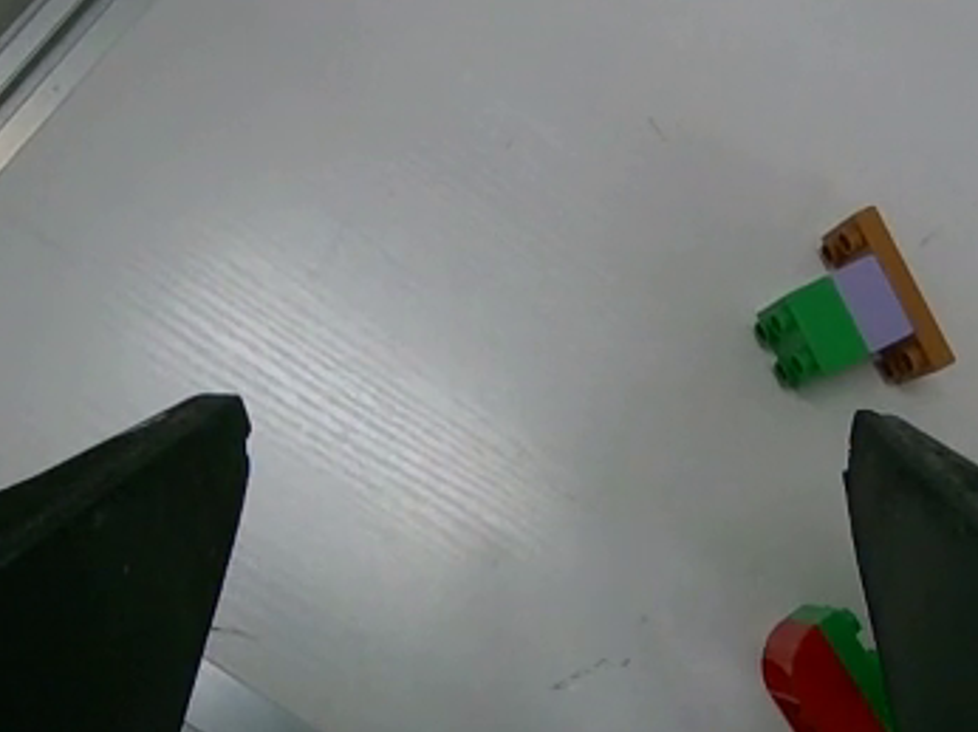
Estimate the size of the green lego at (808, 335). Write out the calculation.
Physical size ≈ 3.1 cm
Opposite edges: (788, 294), (829, 375)
Apparent size = sqrt((829 - 788)^2 + (375 - 294)^2) = 91 px
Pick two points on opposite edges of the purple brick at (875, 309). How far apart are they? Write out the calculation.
Physical size ≈ 3.2 cm
Opposite edges: (851, 264), (894, 344)
Apparent size = sqrt((894 - 851)^2 + (344 - 264)^2) = 91 px
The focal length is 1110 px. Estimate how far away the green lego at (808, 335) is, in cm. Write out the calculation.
Distance from the camera = focal length * physical size / apparent size = 1110 * 3.1 / 91 = 37.8 cm
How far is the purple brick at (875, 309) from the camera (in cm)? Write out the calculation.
Distance from the camera = focal length * physical size / apparent size = 1110 * 3.2 / 91 = 39.0 cm
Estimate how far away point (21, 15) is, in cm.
42.9
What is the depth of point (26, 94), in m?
0.392
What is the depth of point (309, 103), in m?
0.403
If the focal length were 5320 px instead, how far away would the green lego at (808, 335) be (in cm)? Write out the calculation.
Distance from the camera = focal length * physical size / apparent size = 5320 * 3.1 / 91 = 181.2 cm
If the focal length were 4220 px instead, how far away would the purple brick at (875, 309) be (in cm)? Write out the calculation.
Distance from the camera = focal length * physical size / apparent size = 4220 * 3.2 / 91 = 148.4 cm
